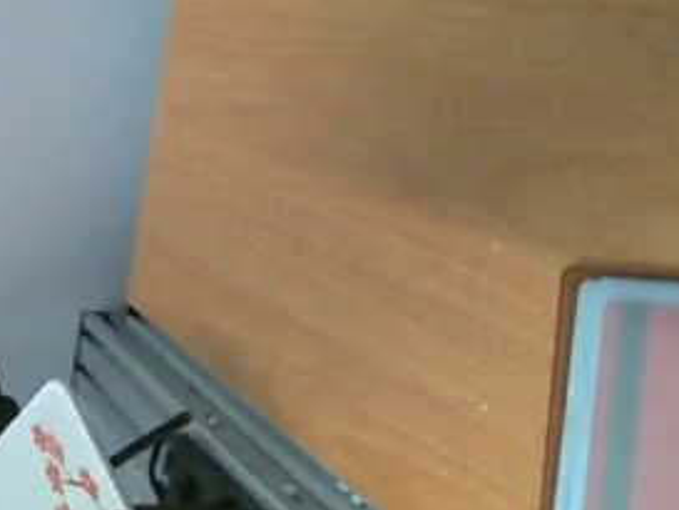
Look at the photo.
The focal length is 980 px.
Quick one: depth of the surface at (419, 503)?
About 399 mm
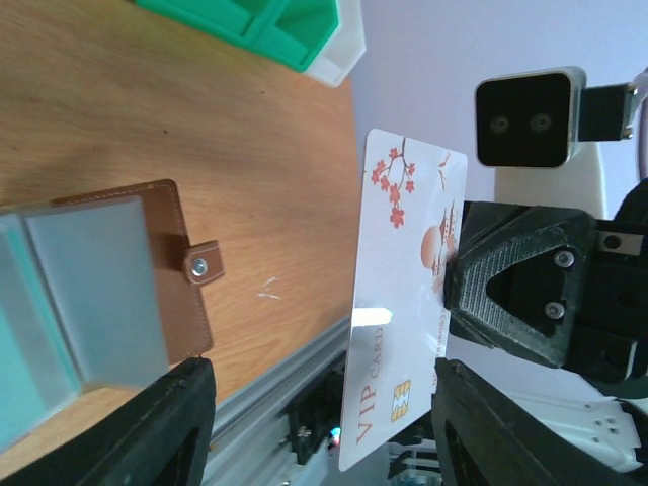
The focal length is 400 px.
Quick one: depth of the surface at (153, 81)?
About 277 mm
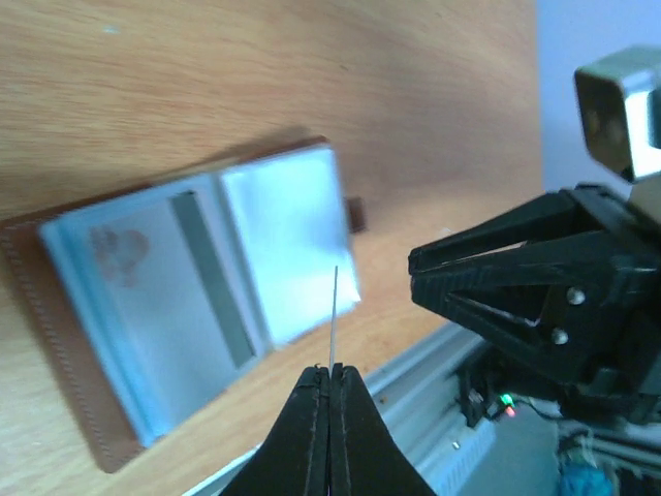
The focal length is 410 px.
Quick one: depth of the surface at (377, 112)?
About 294 mm
